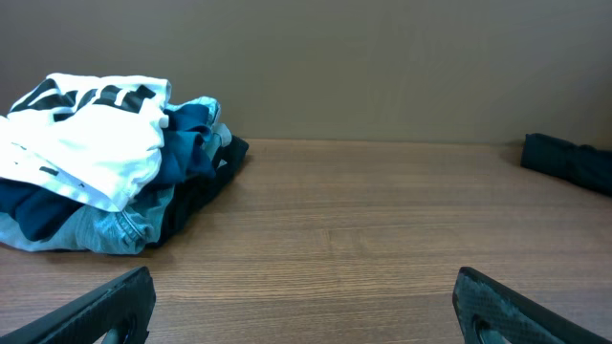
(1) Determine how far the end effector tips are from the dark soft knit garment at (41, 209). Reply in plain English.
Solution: The distance separating the dark soft knit garment at (41, 209) from the fingertips is 31.1 centimeters.
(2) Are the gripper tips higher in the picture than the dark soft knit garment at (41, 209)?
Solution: No.
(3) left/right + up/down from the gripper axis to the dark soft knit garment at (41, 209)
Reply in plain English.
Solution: To line the gripper up with the dark soft knit garment at (41, 209) in its own frame, it should move 24.7 centimeters left and 8.4 centimeters down.
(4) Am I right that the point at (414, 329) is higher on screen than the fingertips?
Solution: No.
